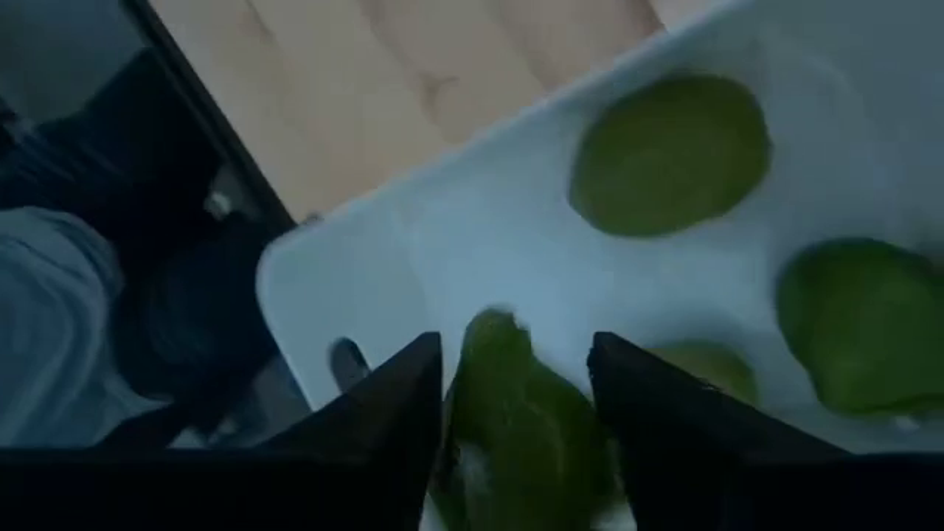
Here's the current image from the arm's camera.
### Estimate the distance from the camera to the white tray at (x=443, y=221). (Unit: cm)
~21.7 cm

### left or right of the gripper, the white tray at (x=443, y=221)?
Left

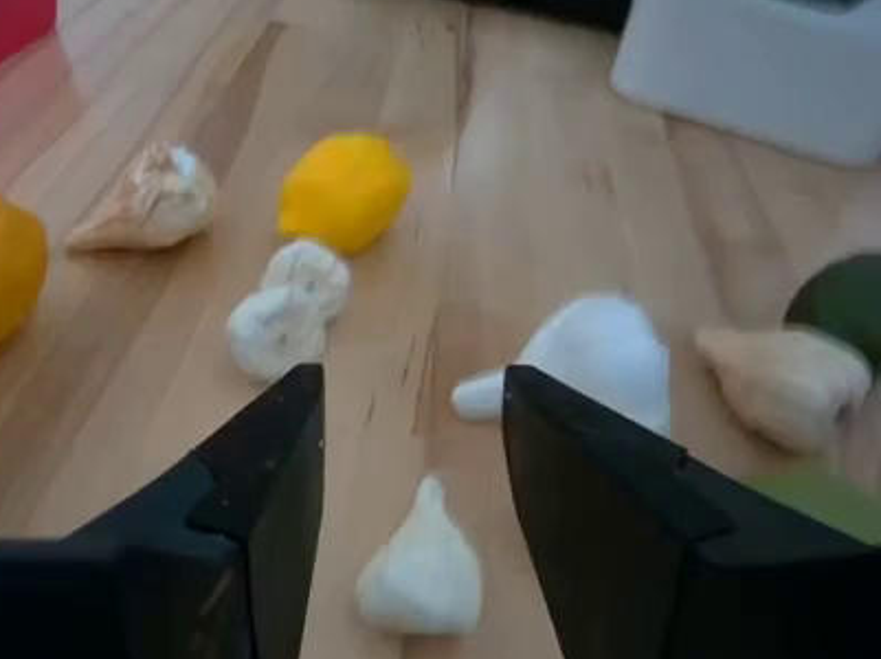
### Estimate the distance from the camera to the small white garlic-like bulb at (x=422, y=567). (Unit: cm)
~19.5 cm

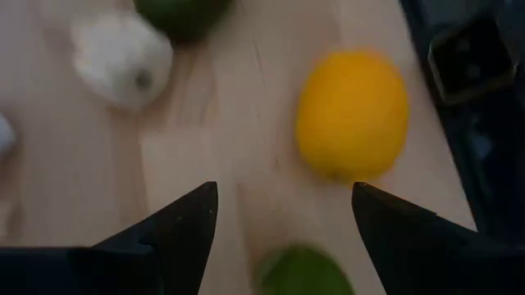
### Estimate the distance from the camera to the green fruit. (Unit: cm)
~13.7 cm

